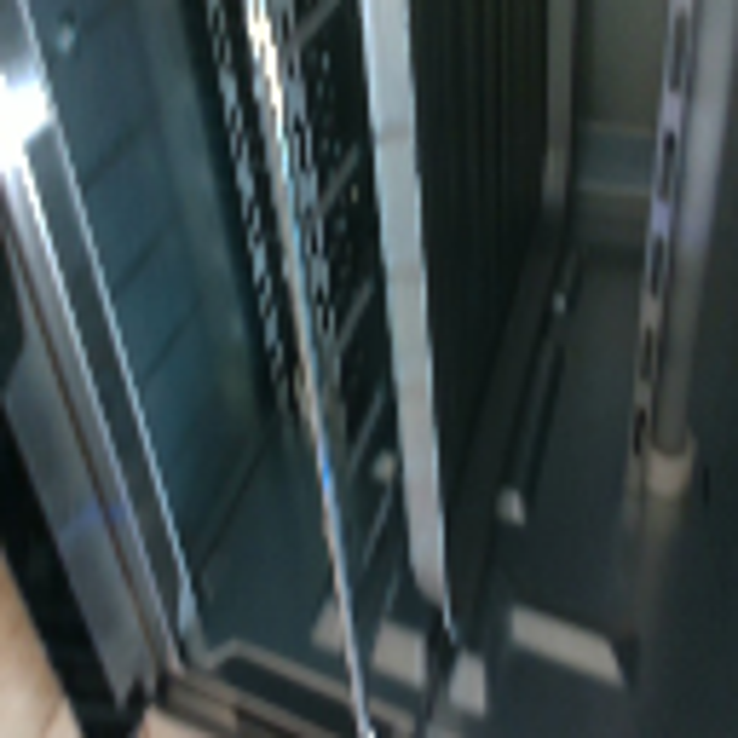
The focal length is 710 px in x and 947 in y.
Prompt: Between the glassy dark panel at 147,319 and point 66,60, which is further from where the shot was taken?
Response: the glassy dark panel at 147,319

Prompt: how far apart the glassy dark panel at 147,319 and point 221,181
Response: 51 mm

Prompt: When you look at this photo, can you tell me which of the two, point 37,216 or point 221,181, is positioned farther away from the camera that took it?
Response: point 221,181

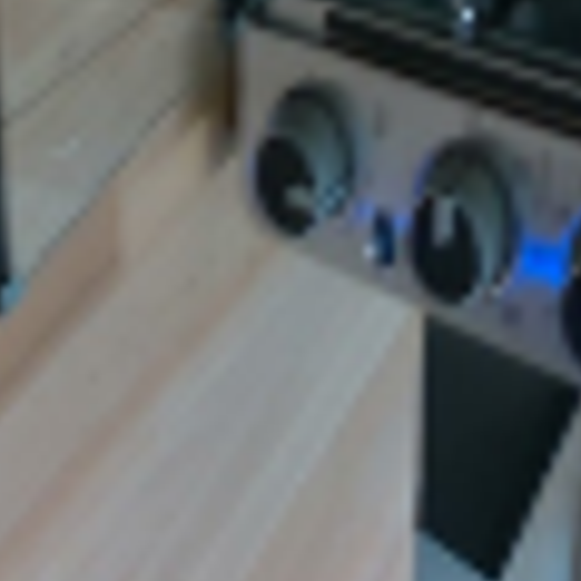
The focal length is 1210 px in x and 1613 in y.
Prompt: Between point 211,349 and point 320,132, which is further from where the shot was taken?
Response: point 211,349

Prompt: how far apart point 113,192 and point 320,132
Response: 82 mm

Prompt: When you look at this photo, can you tell me which of the two, point 320,477 or point 113,192, is positioned farther away from the camera that took it?
Response: point 320,477

